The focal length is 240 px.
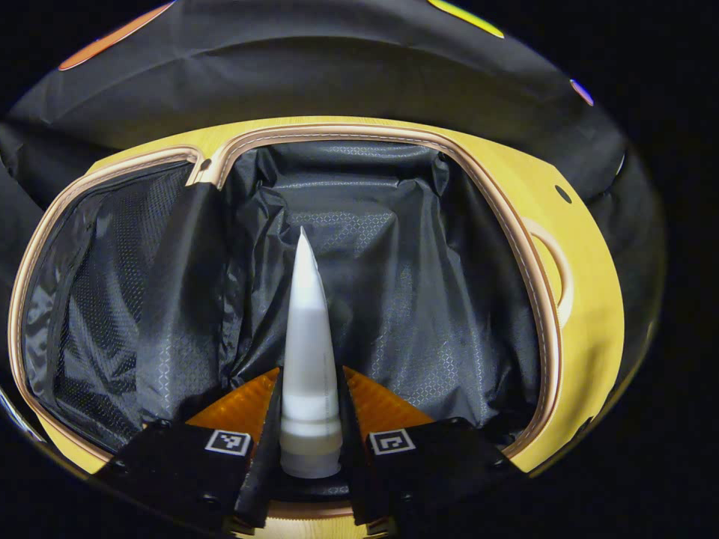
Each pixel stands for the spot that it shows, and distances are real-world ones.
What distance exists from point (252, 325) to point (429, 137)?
0.234m

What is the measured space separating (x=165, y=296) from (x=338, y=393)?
106mm

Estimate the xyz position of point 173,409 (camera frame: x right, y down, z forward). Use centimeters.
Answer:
(-8.4, 7.8, 6.8)

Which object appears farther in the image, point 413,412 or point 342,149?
point 342,149

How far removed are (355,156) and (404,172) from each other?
0.166 ft

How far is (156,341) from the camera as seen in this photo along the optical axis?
3.08 inches

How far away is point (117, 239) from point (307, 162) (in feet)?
0.582

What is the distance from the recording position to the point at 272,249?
0.175 meters

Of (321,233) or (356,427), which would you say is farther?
(321,233)

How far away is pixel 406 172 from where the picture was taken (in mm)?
203

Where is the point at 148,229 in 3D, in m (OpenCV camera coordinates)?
(-0.153, -0.036, 0.122)

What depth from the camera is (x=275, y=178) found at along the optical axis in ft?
0.618

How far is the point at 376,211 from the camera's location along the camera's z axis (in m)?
0.202

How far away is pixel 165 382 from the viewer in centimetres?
7.3

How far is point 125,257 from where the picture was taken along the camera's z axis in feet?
0.359

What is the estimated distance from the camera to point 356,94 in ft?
0.837

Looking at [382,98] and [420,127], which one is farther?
[420,127]
